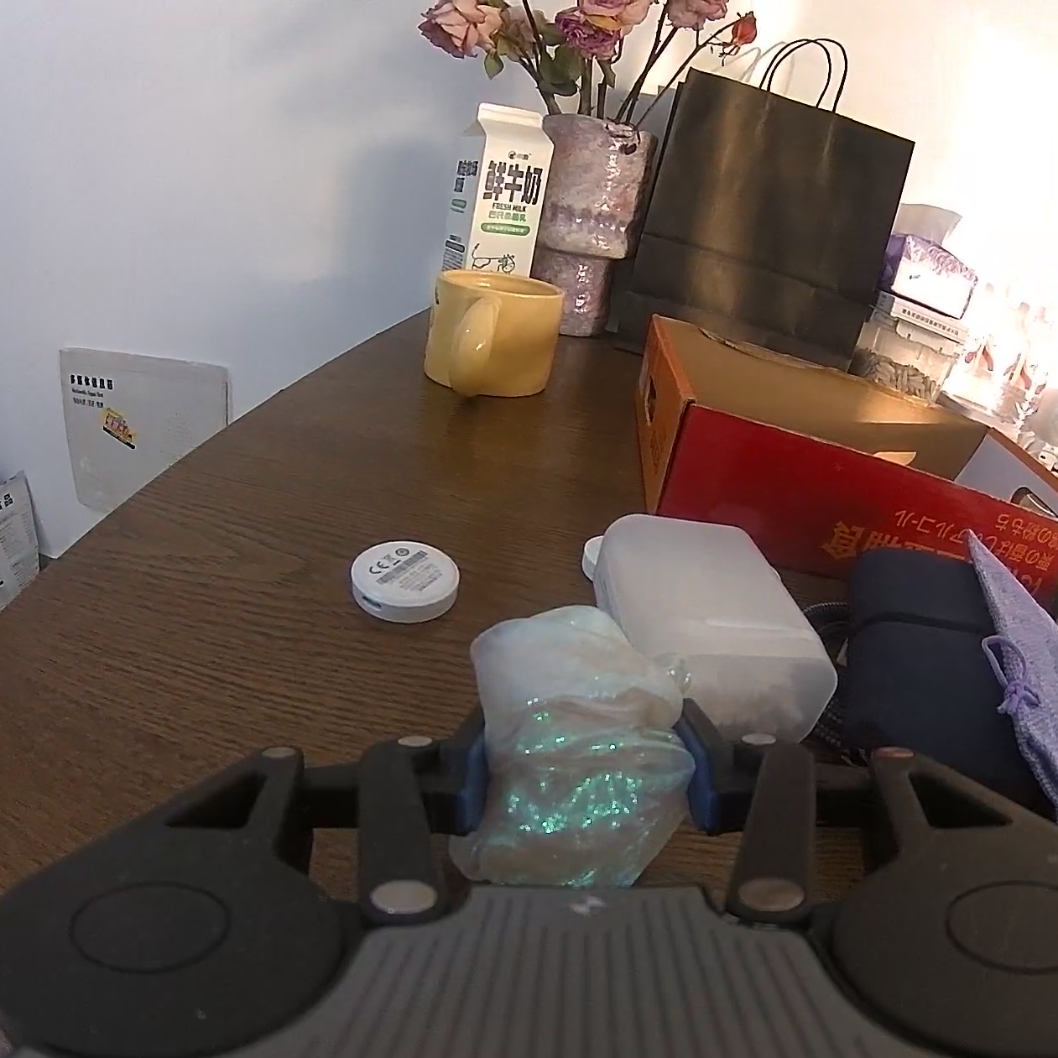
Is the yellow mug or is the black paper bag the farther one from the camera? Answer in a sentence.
From the camera's viewpoint, the farther of the yellow mug and the black paper bag is the black paper bag.
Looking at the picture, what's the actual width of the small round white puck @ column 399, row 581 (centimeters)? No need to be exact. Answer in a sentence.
A grasp on the small round white puck @ column 399, row 581 requires a jaw opening of about 4 centimeters.
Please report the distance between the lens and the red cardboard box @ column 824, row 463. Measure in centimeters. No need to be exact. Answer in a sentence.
Looking through the camera, the red cardboard box @ column 824, row 463 is about 27 centimeters away.
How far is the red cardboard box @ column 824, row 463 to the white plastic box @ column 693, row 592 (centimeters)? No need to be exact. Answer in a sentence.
From the red cardboard box @ column 824, row 463 to the white plastic box @ column 693, row 592 it is 12 centimeters.
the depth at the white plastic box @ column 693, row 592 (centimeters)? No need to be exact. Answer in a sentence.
In camera coordinates, the white plastic box @ column 693, row 592 has a depth of 20 centimeters.
